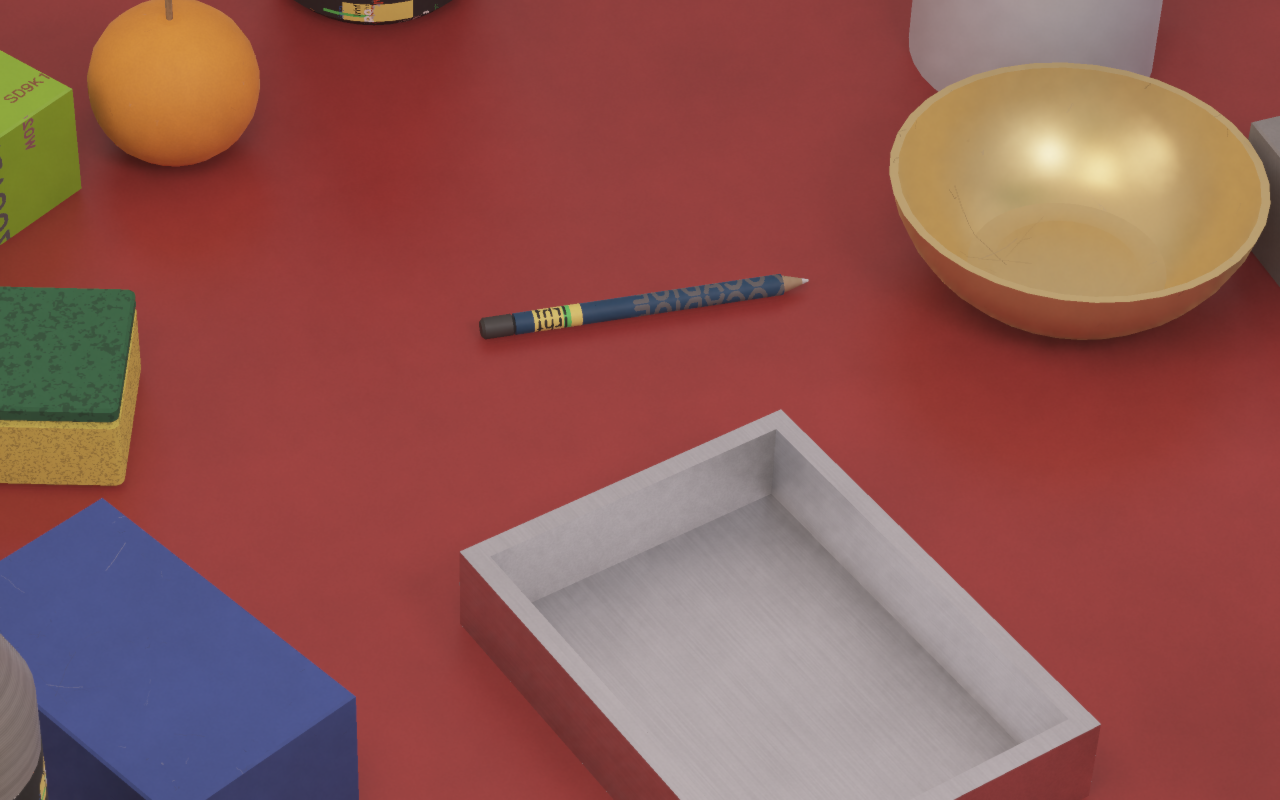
the bowl at pixel 1077,197 depth value = 131.1 centimeters
the surface at 868,734 to the bowl at pixel 1077,197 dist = 27.0 centimeters
the tray at pixel 765,641 camera depth = 115.0 centimeters
the pen at pixel 637,305 camera distance = 126.1 centimeters
camera depth of the surface at 727,555 = 117.8 centimeters
the surface at 868,734 depth from viewpoint = 112.3 centimeters
camera range to the surface at 1021,759 = 107.9 centimeters
